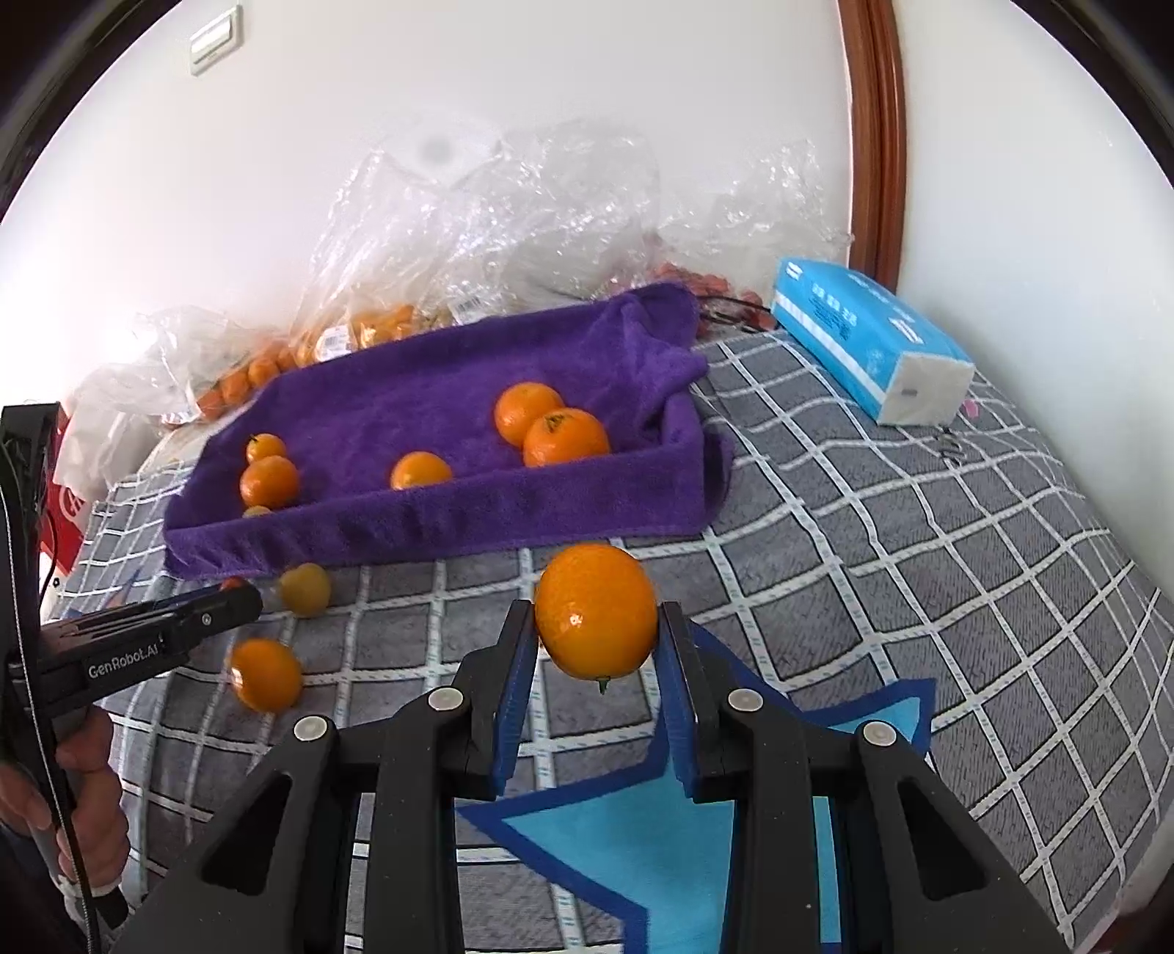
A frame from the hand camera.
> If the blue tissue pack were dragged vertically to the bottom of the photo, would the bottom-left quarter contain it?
no
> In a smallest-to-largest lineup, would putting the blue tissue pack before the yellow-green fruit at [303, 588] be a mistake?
yes
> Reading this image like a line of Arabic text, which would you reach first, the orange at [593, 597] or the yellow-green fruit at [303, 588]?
the orange
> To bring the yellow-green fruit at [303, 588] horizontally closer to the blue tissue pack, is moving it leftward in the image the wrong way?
yes
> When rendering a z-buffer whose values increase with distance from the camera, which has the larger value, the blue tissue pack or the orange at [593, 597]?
the blue tissue pack
